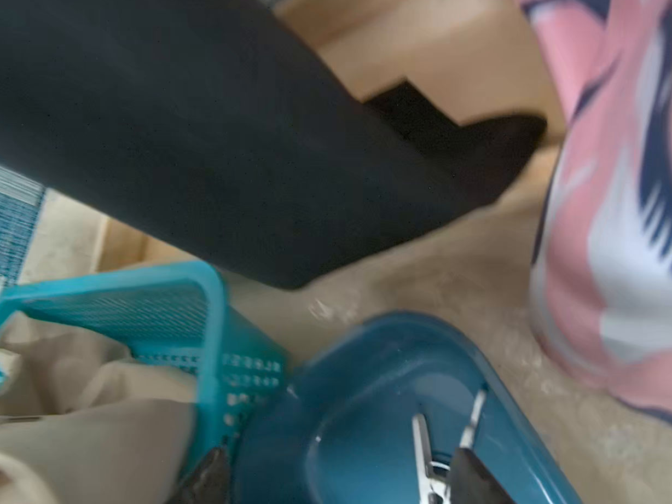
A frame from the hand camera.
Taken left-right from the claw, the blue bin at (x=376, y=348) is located 2.0cm to the right.
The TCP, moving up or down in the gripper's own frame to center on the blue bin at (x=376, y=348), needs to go 5.0cm down.
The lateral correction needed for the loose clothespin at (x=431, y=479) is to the right.
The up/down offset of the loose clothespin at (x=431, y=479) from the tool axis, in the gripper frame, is 11.1cm down.
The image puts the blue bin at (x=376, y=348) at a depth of 21.7cm.
